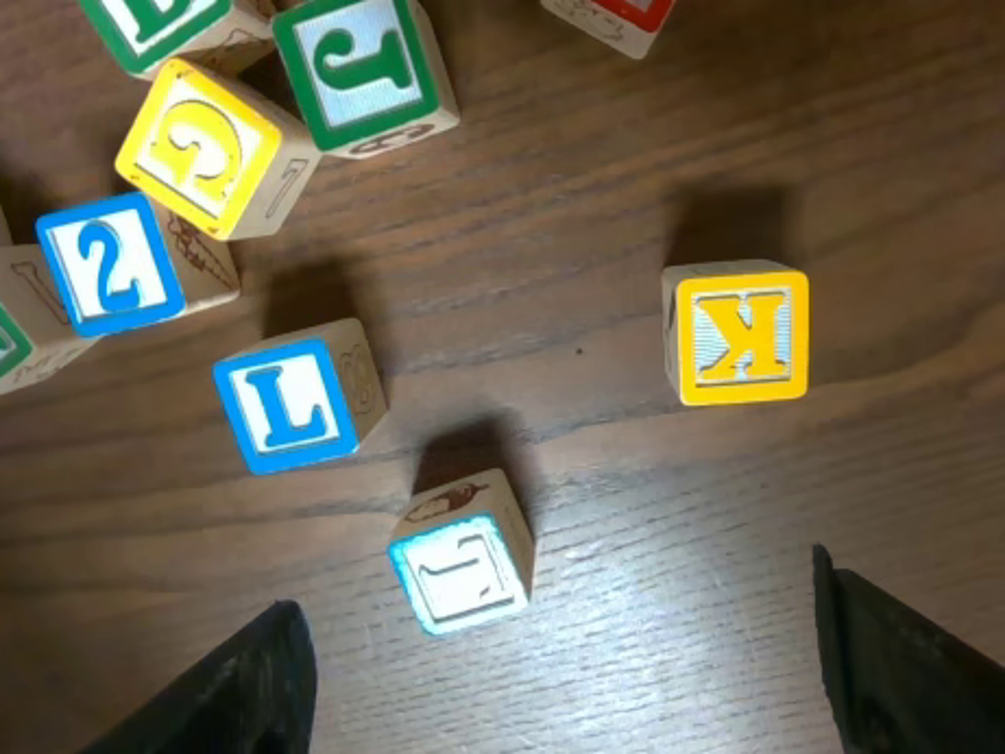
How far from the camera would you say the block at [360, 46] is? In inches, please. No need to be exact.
6 in
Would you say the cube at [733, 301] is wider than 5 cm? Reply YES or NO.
NO
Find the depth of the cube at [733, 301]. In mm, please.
162 mm
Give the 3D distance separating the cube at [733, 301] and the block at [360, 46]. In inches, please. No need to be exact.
4 in
